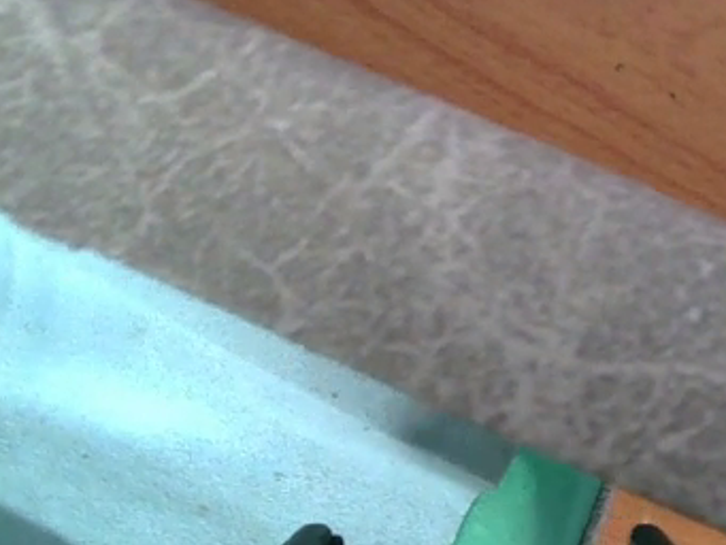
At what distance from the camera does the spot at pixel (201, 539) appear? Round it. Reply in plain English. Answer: It's roughly 5 inches from the lens.
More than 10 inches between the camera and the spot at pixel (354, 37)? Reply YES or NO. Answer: NO
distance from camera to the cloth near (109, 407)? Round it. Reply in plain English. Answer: Roughly 5 inches.
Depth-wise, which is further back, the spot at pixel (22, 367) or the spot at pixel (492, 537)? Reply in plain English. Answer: Farther: the spot at pixel (22, 367)
